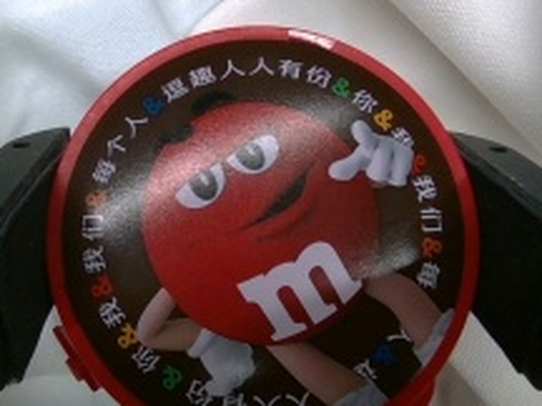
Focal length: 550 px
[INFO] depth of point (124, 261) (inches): 2.7
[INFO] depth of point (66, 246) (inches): 2.8
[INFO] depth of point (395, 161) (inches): 2.9
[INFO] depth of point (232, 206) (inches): 2.8
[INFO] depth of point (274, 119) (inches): 2.8
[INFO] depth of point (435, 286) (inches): 2.9
